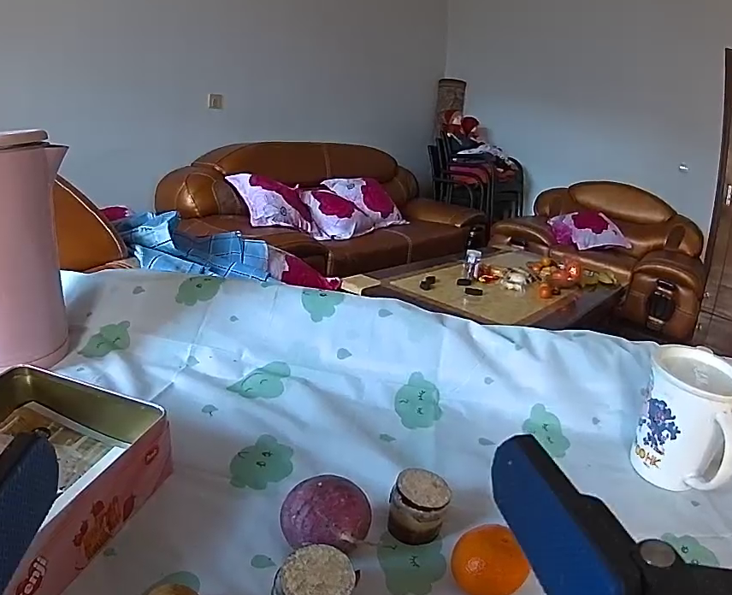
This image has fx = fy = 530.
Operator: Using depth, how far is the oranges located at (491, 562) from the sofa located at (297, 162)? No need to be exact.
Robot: 308 centimetres
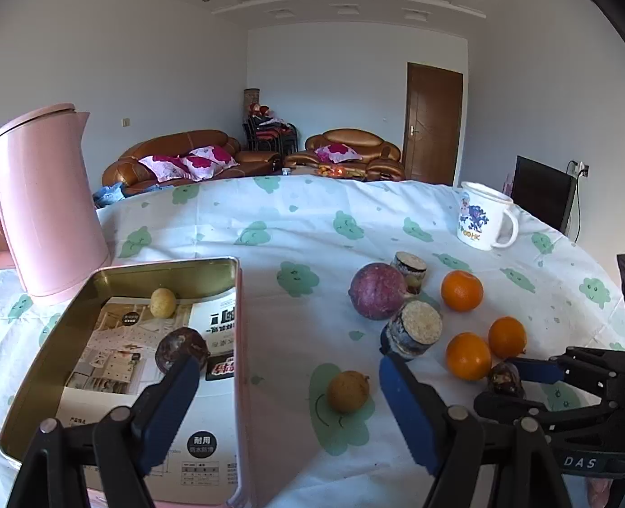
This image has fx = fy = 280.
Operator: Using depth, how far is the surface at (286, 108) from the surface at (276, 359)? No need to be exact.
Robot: 461 centimetres
